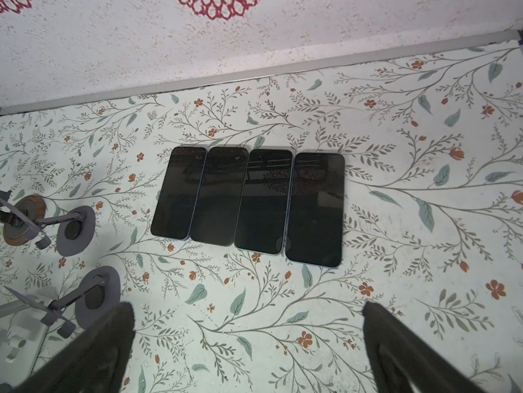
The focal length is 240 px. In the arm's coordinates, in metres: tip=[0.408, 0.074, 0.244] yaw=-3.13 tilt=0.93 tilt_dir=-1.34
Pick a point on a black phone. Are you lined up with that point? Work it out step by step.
Black phone: pixel (316, 200)
Where the gripper would land if lowered vertically: (298, 303)
Offset right in the picture ≈ 0.036 m
Offset up in the picture ≈ 0.120 m
Picture right, in the arm's axes = (cos(yaw), sin(yaw)) = (cos(-3.13), sin(-3.13)) = (-1.000, -0.012)
Picture up, in the arm's axes = (-sin(yaw), cos(yaw)) = (0.012, -1.000)
Move = offset right × picture right + offset up × picture up = 0.036 × (-1.000, -0.012) + 0.120 × (0.012, -1.000) = (-0.035, -0.120) m
Goal = tip + move = (0.408, 0.074) + (-0.035, -0.120) = (0.373, -0.046) m
Length of the move = √((-0.035)² + (-0.120)²) = 0.125 m
Lined up (within 0.02 m)? 0.125 ≥ 0.02, so no
